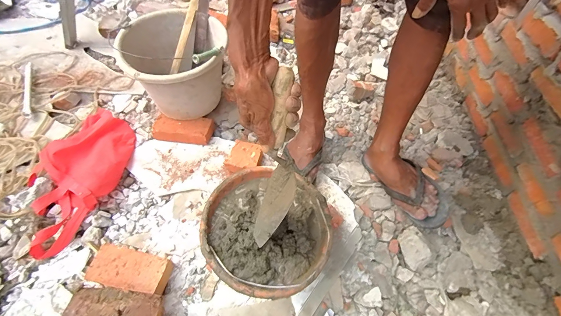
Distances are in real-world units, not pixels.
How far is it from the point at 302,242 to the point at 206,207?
0.194 metres

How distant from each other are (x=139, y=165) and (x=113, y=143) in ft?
0.295

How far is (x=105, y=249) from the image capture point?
63.0 centimetres

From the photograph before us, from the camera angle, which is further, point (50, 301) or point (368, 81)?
point (368, 81)

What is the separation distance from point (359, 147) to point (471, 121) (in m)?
0.365

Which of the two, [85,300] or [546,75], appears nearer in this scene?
[85,300]

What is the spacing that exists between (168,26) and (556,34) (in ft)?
3.063

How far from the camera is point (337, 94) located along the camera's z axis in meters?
0.979

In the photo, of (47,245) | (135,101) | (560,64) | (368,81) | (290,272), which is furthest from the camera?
(368,81)

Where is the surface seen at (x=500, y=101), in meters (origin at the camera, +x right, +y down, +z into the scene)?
(0.595, -0.153, 0.775)

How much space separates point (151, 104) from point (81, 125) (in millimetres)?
206

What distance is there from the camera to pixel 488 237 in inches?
27.88

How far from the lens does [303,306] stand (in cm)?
59.9

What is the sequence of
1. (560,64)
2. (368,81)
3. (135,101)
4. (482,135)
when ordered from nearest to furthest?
(560,64), (482,135), (135,101), (368,81)

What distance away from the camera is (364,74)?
41.09 inches

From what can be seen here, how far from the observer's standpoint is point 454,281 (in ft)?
2.134

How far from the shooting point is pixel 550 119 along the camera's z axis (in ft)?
2.053

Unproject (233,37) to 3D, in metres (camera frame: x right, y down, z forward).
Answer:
(-0.058, -0.148, 0.351)

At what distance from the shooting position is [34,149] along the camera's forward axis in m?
0.803

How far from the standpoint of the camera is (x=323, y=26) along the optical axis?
0.560 metres

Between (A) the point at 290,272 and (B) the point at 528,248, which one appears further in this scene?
(B) the point at 528,248

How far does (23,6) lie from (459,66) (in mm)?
1904

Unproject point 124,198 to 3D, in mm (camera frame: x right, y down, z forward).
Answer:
(-404, 105, 744)
